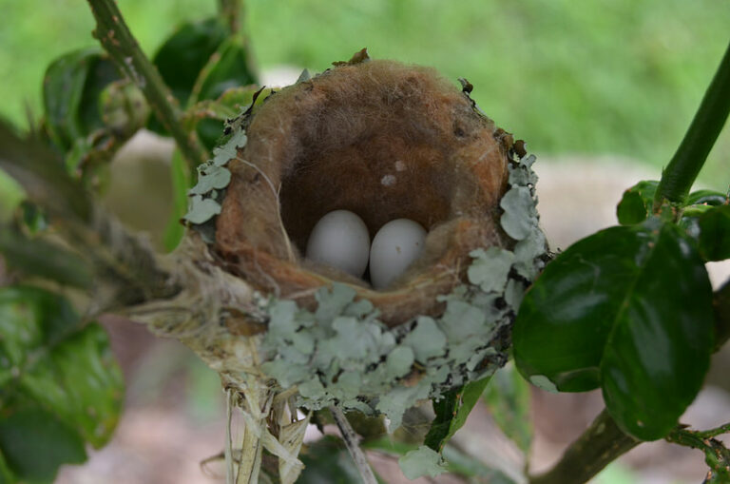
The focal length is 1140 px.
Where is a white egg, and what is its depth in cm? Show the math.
Pixel: (394, 250)
Edges: (373, 286), (413, 222)
Size in the image = sqrt((413 - 373)^2 + (286 - 222)^2) = 75 px
True size ≈ 1.3 cm
Distance from the camera = focal length * true size / size in the image = 1140 * 1.3 / 75 = 19.8 cm
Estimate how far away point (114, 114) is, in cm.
21.0
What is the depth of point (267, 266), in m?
0.152
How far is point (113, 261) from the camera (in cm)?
11.7
